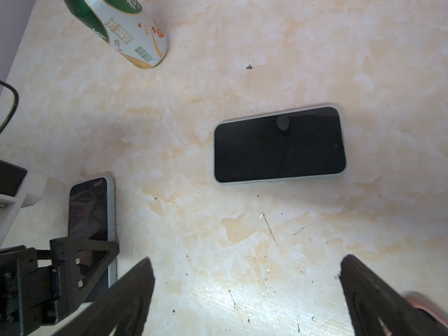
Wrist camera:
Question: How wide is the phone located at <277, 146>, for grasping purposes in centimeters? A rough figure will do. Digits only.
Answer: 7

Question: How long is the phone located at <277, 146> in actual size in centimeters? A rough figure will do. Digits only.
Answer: 15

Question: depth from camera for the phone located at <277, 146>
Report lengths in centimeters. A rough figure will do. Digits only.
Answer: 22

